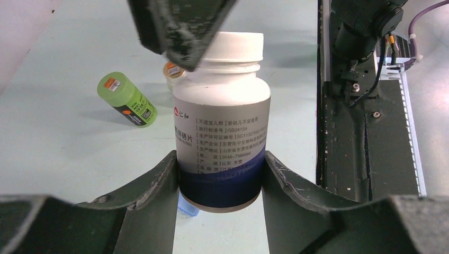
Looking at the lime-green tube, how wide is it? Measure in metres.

0.046 meters

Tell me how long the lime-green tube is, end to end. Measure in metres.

0.110 meters

